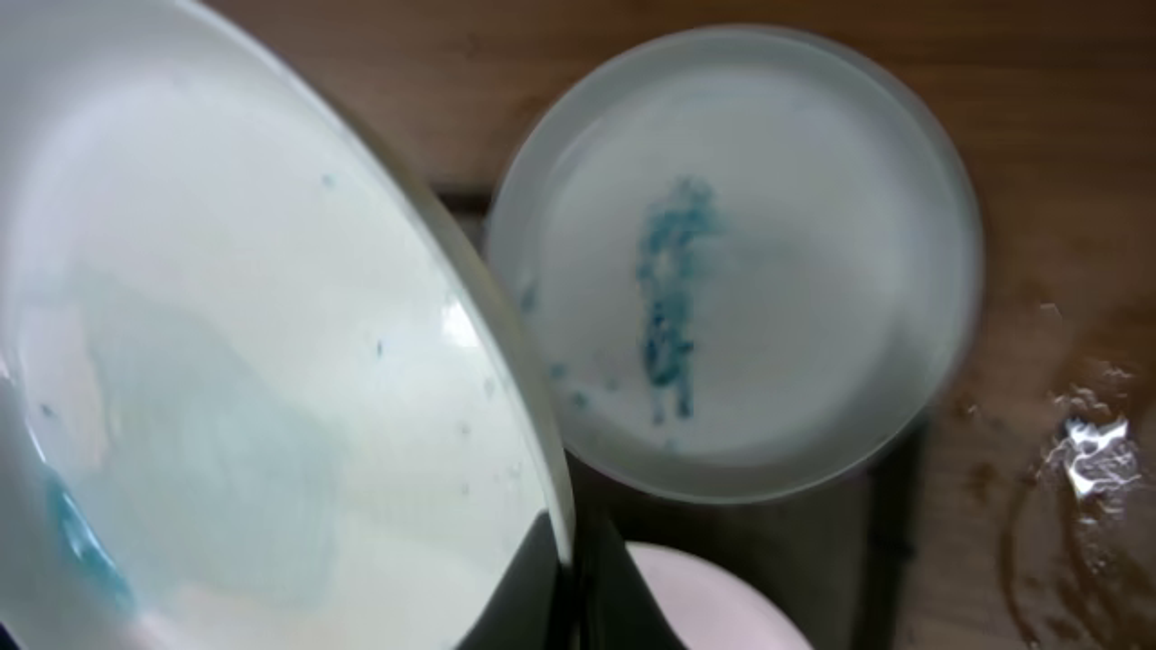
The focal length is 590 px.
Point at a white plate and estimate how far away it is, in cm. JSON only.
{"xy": [736, 224], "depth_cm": 25.6}
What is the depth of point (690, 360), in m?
0.26
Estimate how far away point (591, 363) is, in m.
0.27
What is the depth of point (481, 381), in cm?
9.7
